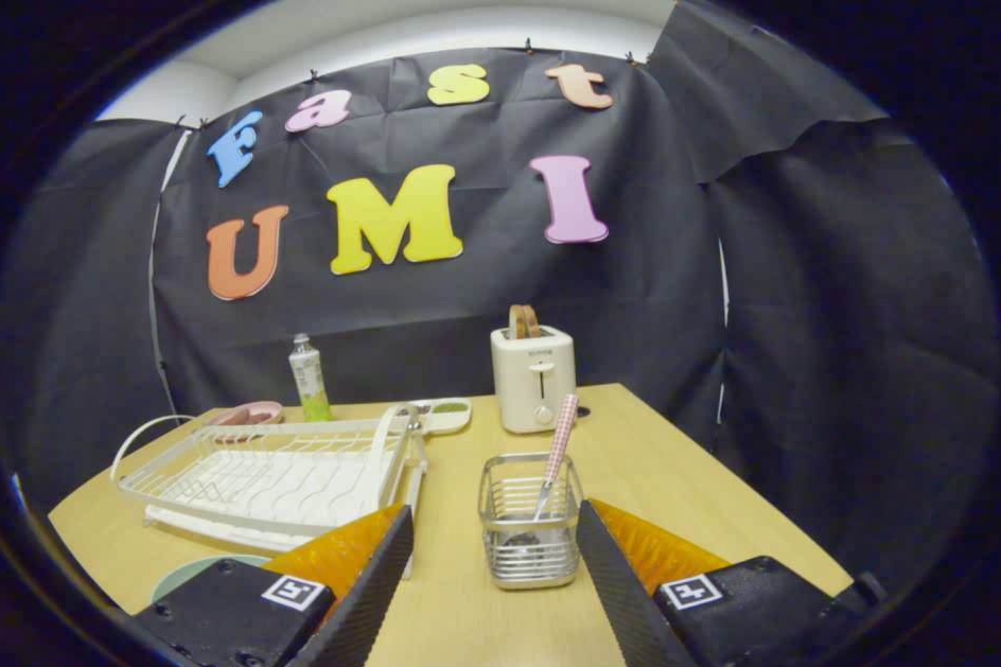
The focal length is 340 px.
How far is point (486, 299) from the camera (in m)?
0.788
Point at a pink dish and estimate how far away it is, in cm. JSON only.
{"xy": [249, 413], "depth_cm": 65.3}
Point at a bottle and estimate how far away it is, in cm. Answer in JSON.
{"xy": [309, 378], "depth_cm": 57.1}
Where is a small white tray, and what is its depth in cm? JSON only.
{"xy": [446, 413], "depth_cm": 62.3}
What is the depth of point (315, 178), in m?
0.683
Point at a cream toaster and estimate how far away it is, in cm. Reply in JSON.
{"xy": [532, 378], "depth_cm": 50.7}
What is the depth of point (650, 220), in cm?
74.2
